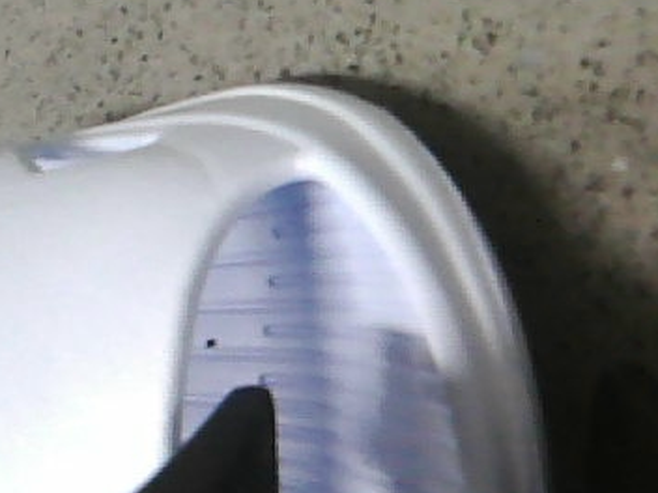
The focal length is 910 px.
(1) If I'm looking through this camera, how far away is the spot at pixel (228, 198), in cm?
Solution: 13.6
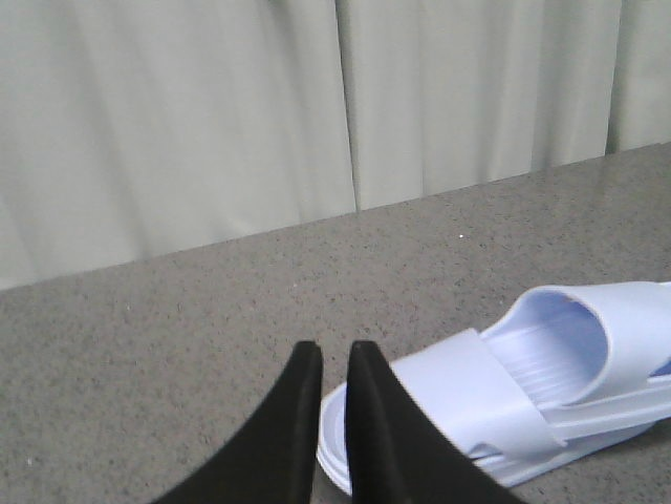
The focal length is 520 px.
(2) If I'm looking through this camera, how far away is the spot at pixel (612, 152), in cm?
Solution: 77.1
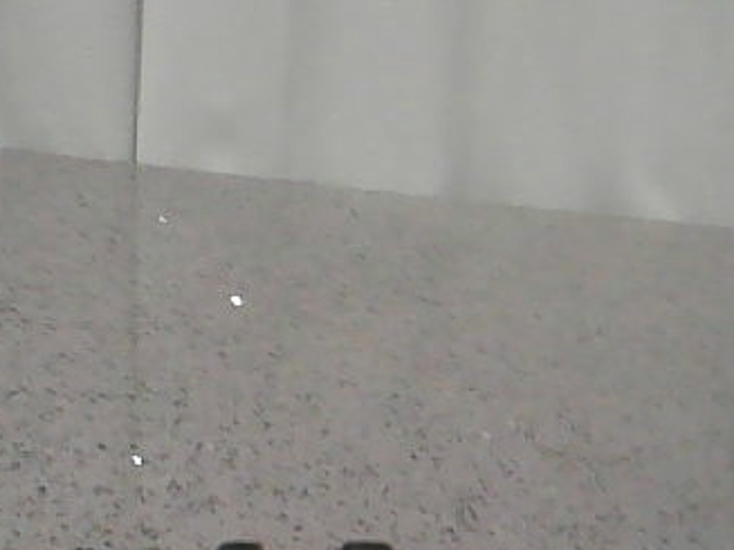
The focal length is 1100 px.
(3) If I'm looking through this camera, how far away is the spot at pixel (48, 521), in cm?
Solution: 29.2
